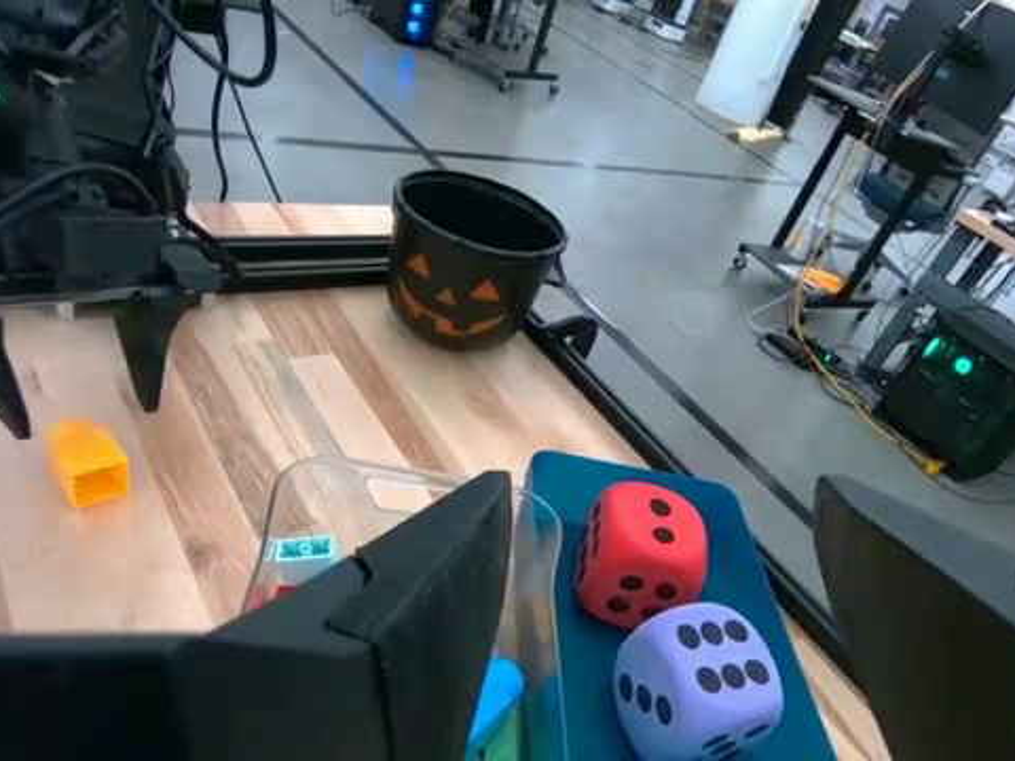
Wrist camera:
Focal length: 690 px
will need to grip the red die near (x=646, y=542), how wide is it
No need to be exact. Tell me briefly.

Width-wise, the red die near (x=646, y=542) comes in at 95 mm.

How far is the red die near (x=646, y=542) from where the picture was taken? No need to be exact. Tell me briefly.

Seen from the camera, the red die near (x=646, y=542) lies at a depth of 484 mm.

